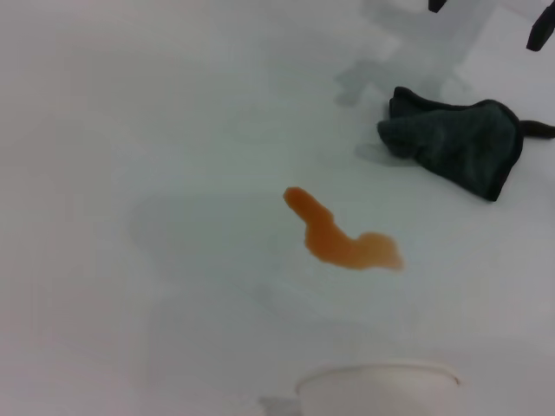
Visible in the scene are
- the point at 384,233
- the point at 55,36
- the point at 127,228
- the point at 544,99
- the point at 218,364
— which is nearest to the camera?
the point at 218,364

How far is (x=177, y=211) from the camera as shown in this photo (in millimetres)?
323

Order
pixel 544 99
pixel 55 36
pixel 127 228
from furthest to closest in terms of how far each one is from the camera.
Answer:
pixel 544 99
pixel 55 36
pixel 127 228

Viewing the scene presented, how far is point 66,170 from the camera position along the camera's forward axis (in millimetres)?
325

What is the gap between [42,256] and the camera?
0.285 meters

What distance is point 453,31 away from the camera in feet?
1.775

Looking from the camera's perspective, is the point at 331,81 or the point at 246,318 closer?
the point at 246,318

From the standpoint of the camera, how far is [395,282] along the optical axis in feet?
1.067

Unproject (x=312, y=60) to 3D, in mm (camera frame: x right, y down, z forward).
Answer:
(35, -130, 457)

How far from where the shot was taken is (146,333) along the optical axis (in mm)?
271

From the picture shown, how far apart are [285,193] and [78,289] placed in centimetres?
14.3

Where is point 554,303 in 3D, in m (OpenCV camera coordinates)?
(0.181, 0.060, 0.343)

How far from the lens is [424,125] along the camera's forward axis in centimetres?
37.6

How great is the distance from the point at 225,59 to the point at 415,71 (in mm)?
174

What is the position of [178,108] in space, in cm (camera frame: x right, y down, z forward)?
(-6.7, -7.3, 38.1)

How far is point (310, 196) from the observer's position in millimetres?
356

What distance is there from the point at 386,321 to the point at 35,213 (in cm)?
20.9

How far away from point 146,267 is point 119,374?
6.2cm

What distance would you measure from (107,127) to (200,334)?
0.160 meters

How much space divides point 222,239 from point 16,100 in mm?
169

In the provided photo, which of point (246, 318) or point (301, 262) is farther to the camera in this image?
point (301, 262)

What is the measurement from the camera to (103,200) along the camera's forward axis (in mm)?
316

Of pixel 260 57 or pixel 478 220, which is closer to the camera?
pixel 478 220
